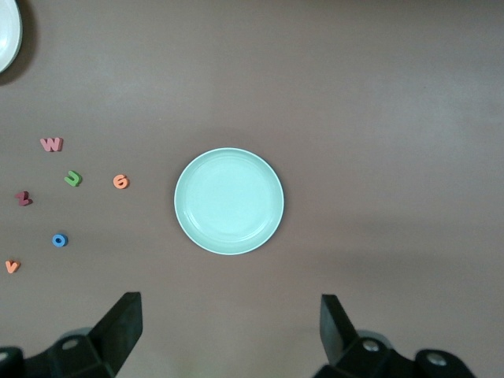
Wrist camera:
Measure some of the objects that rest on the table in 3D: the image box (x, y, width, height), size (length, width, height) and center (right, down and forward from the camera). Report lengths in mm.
- turquoise plate: [174, 148, 110, 107]; [195, 195, 20]; [-42, 24, 570] mm

